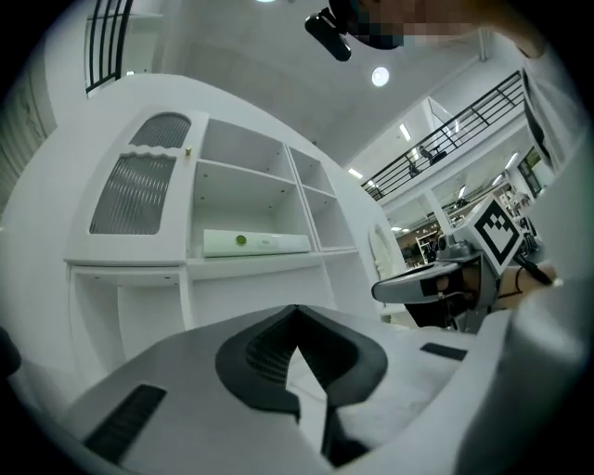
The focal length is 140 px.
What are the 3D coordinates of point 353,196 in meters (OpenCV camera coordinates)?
(0.702, -0.495, 1.625)

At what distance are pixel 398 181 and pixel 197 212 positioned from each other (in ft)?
16.278

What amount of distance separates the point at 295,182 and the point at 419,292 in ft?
1.875

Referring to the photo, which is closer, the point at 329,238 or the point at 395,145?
the point at 329,238

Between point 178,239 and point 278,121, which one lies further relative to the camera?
point 278,121

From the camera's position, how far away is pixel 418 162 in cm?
309.5

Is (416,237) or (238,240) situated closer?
(238,240)

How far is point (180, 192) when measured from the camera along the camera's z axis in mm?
274

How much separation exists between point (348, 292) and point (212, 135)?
1.048m

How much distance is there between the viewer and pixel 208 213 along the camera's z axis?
21.14 inches

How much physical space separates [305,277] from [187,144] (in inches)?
29.39

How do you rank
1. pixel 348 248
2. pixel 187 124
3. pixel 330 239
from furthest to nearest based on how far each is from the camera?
pixel 330 239
pixel 348 248
pixel 187 124

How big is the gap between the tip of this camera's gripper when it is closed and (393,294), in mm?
111

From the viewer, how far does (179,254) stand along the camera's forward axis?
0.761 ft

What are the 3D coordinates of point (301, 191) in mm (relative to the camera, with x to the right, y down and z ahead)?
(22, -191, 580)

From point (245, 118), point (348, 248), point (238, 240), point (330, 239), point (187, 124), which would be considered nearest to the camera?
point (238, 240)

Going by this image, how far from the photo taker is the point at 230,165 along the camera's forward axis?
0.412 meters

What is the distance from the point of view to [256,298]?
0.522 metres

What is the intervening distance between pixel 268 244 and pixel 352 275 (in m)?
0.524

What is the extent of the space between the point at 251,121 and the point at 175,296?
150.6 centimetres

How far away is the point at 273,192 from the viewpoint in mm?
592

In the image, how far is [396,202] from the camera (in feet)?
11.255

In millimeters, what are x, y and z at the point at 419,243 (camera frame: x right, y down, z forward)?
(5388, 317, 5003)

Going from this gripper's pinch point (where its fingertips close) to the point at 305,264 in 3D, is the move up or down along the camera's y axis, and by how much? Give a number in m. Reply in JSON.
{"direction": "down", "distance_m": 0.077}

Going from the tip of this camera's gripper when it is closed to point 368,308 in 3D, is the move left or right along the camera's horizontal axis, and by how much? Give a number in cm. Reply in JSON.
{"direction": "right", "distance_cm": 34.9}

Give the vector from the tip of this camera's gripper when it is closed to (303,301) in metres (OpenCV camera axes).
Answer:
(0.030, 0.269, 0.540)

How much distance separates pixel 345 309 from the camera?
2.322 ft
